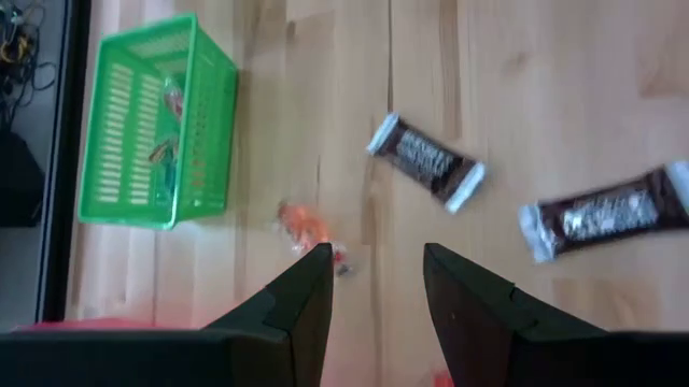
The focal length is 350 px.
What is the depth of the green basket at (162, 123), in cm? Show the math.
Real size ≈ 11.6 cm
Edges: (90, 113), (231, 126)
Apparent size = √((231 − 90)² + (126 − 113)²) = 142 px
Distance from the camera = focal length × real size / apparent size = 350 × 11.6 / 142 = 28.6 cm
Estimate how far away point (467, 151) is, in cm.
20.9
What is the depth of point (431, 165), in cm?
21.1
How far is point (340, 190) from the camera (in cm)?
24.2
